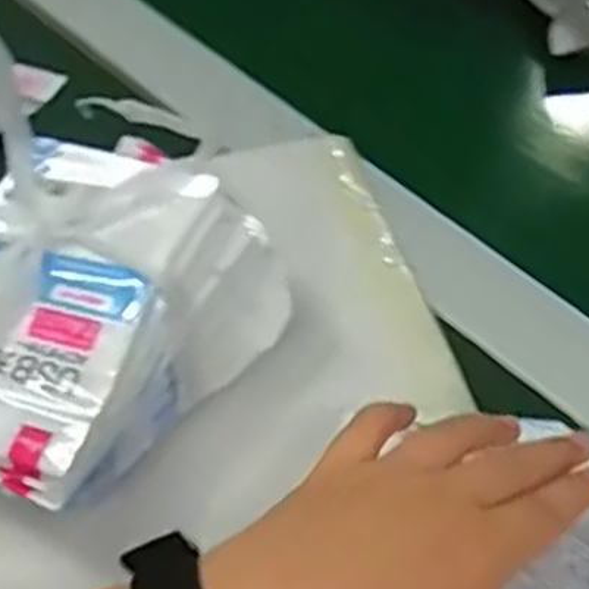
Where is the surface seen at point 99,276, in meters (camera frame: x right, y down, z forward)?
(-0.082, -0.007, 0.412)

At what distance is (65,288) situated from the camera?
0.409 metres

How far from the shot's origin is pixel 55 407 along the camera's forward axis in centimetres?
38.6

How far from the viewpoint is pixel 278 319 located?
0.457 meters

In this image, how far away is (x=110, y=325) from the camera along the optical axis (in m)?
0.398

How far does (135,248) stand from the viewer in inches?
16.52

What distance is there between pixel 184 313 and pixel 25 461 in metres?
0.089

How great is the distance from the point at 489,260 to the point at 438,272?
0.116 feet

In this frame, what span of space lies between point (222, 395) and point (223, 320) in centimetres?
3.4

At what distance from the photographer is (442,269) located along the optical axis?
0.656m

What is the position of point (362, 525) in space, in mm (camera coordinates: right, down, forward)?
(21, 71, 299)

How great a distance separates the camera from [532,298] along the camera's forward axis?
66.4 cm

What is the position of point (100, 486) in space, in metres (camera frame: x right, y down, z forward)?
(-0.083, 0.082, 0.412)

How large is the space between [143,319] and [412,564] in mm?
158

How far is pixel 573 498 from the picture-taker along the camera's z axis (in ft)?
1.147

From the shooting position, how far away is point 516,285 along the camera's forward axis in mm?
663

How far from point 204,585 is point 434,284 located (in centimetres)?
40.3
